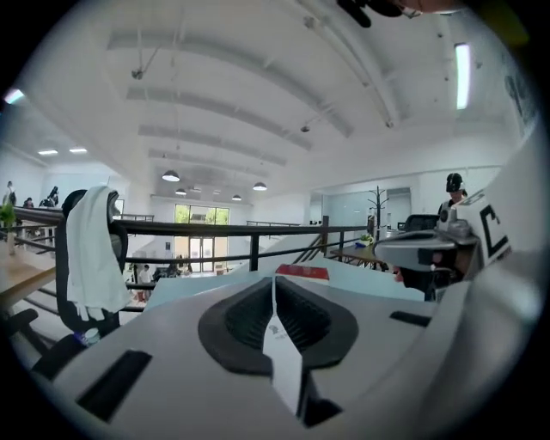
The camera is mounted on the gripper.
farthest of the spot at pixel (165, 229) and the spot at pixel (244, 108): the spot at pixel (244, 108)
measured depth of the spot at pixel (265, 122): 3.16 m
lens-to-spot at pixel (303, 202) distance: 4.84 m
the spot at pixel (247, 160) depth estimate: 4.94 m
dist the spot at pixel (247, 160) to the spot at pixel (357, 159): 3.93 m
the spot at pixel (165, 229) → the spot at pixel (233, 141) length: 4.31 m
